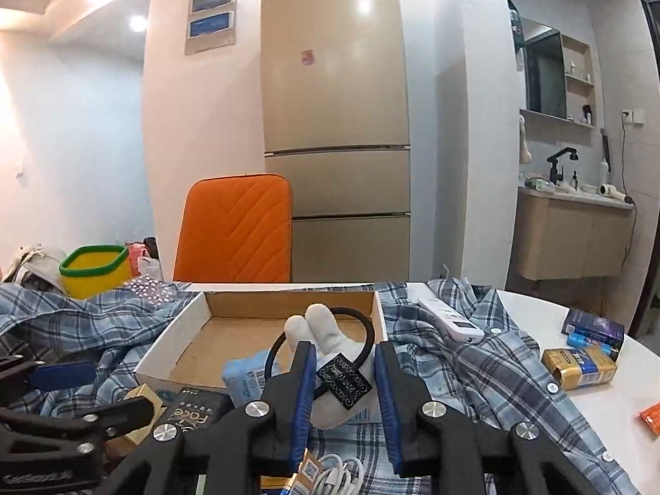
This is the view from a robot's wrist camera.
Query: Is it correct to say that the white remote sits nearer to the camera than the black tag located at (343, 379)?
Result: no
Query: In a depth image where larger numbers mean farther from the camera, which would have the smaller value, the black tag located at (343, 379) or the white remote?
Result: the black tag
Query: Shove the black tag located at (343, 379) toward the white remote: does it go left or right in this picture?
Result: right
Query: Suppose the black tag located at (343, 379) gets towed away from the white remote. Which side of the black tag located at (343, 379) is at the front, left or right?
Result: left
Query: Relative to the blue plaid shirt located at (497, 379), is the camera's pointing error a leftward one?
Result: yes
